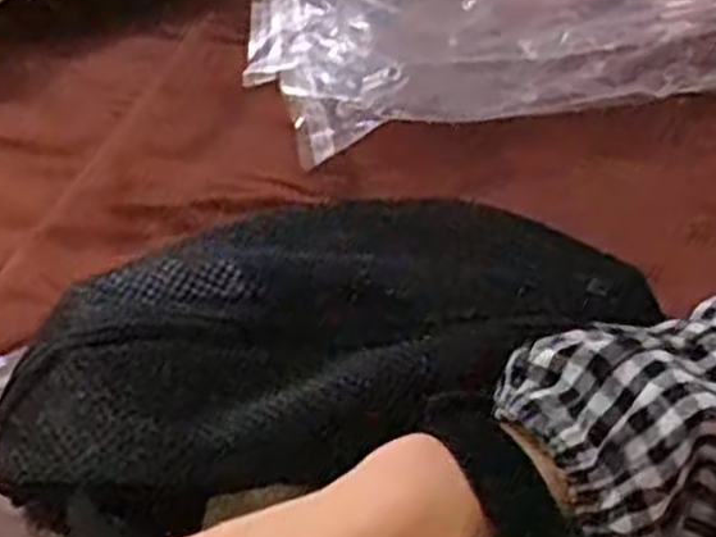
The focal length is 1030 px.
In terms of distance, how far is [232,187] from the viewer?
0.556 metres

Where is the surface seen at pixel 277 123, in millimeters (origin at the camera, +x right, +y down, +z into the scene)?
(-45, -82, 578)

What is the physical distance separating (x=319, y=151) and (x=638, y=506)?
319mm

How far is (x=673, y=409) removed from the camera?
0.279 m

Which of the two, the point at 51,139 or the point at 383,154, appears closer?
the point at 383,154

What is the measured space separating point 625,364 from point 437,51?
13.12 inches

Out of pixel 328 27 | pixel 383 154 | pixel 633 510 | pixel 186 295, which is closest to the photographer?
pixel 633 510

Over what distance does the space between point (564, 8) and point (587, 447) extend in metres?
0.393

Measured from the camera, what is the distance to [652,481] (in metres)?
0.276

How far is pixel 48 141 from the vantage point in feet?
2.010

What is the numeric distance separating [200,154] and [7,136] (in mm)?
134

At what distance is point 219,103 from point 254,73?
0.114 feet

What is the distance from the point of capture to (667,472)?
0.275 meters

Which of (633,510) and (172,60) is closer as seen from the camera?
(633,510)

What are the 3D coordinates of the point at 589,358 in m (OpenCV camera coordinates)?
(0.067, 0.026, 0.298)

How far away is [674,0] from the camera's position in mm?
589

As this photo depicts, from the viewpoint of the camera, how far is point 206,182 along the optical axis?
1.833 ft

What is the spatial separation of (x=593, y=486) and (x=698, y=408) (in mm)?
36

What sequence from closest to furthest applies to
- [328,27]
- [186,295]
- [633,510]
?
[633,510]
[186,295]
[328,27]

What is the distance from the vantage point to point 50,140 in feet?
2.016

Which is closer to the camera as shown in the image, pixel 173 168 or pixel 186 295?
pixel 186 295

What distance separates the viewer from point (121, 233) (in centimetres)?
53.6

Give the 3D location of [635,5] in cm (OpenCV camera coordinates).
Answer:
(16.3, -15.4, 59.6)
